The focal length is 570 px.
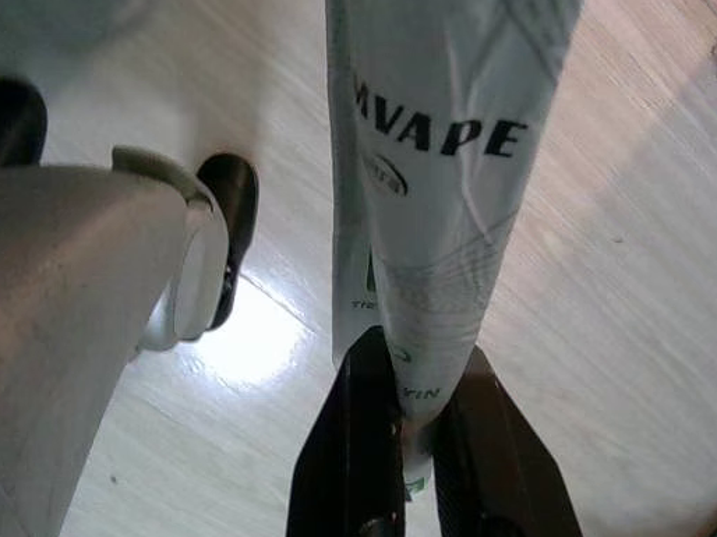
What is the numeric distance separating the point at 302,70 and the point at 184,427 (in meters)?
0.405

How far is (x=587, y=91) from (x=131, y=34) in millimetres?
467

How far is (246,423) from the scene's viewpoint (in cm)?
64.7

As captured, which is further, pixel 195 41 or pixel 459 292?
pixel 195 41

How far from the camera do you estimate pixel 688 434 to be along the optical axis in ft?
2.315

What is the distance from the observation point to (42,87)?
54.4 cm

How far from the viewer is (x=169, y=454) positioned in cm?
63.8

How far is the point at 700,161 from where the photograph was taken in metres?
0.640

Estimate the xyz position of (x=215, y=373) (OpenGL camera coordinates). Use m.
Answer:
(-0.158, -0.115, -0.626)

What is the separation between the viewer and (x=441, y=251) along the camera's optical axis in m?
0.057

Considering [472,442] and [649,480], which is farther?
[649,480]

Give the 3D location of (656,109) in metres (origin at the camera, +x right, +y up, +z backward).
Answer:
(0.327, 0.175, -0.620)

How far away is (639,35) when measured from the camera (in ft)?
1.973

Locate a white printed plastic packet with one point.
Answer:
(452, 151)

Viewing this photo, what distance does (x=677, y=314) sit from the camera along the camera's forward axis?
674mm

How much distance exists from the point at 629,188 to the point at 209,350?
1.642ft

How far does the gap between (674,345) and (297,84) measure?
0.534 metres
